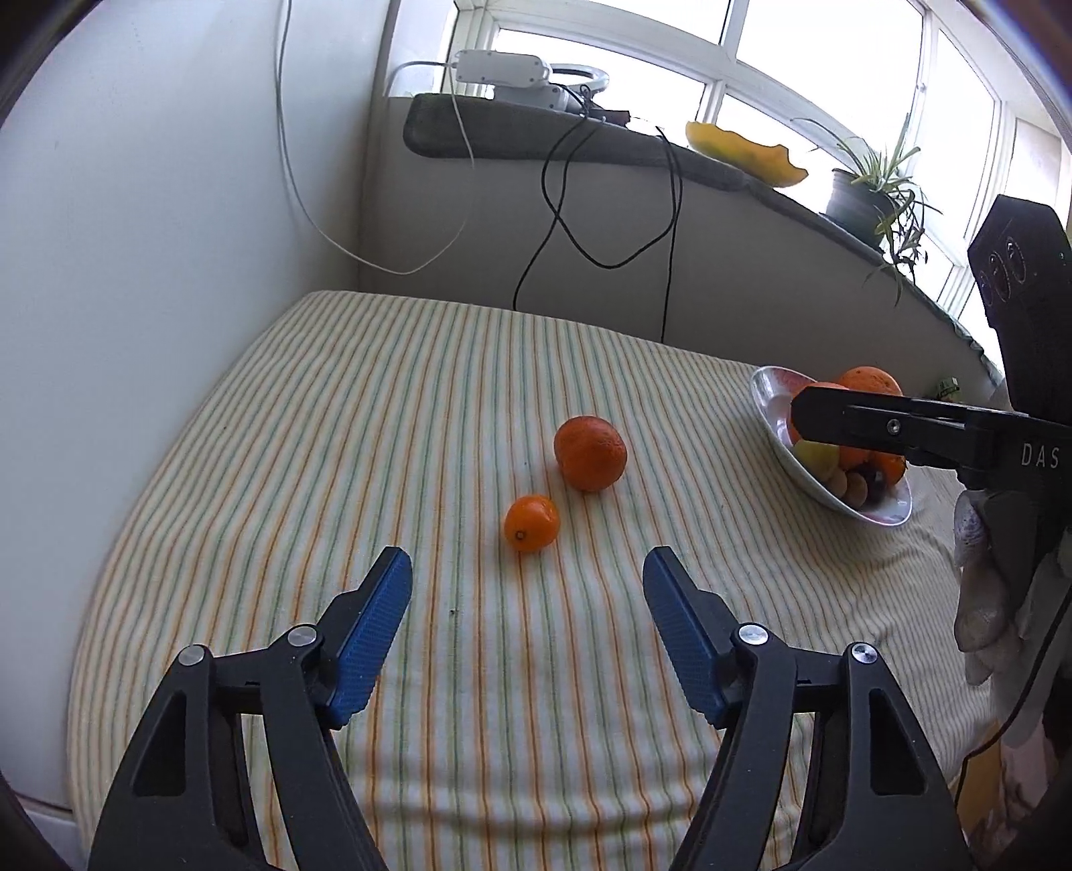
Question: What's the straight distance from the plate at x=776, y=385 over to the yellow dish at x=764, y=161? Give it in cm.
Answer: ~33.4 centimetres

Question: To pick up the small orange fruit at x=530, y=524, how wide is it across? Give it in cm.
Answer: ~2.5 centimetres

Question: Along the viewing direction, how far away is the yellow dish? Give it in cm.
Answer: ~36.8 centimetres

